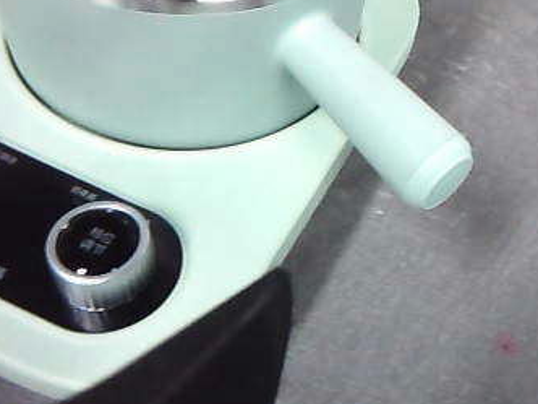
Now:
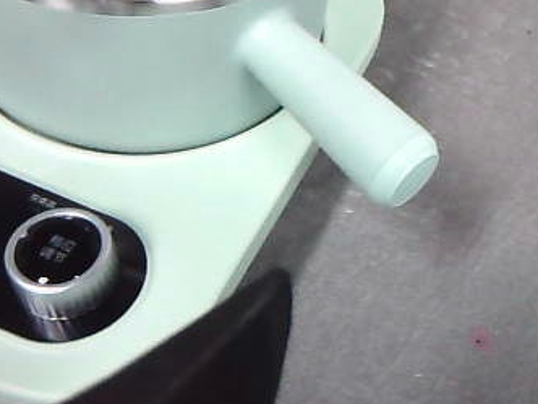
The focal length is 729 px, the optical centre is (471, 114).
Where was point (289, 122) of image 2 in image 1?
[324, 121]
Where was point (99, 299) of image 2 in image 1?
[135, 292]
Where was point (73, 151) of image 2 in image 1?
[112, 145]
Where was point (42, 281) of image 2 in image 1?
[81, 272]
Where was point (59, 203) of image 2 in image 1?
[99, 196]
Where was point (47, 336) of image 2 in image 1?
[84, 326]
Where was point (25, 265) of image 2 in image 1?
[65, 255]
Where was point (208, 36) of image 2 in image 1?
[248, 35]
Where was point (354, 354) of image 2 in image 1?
[381, 355]
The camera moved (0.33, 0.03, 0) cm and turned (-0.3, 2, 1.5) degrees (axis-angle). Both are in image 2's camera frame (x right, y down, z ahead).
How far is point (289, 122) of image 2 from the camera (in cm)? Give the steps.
Match in image 1: (324, 121)
Lens distortion: small
With the camera's turn undone = (324, 121) rotated by (0.3, -2, -1.5) degrees = (298, 121)
Disparity in x = 298 - 289 = 9 px, too small to triangulate
Depth ≈ 32.5 cm
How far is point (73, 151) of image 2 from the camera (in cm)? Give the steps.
Match in image 1: (112, 145)
Lens distortion: small
With the camera's turn undone = (112, 145) rotated by (0.3, -2, -1.5) degrees = (81, 152)
Disparity in x = 81 - 73 = 8 px, too small to triangulate
Depth ≈ 29.2 cm
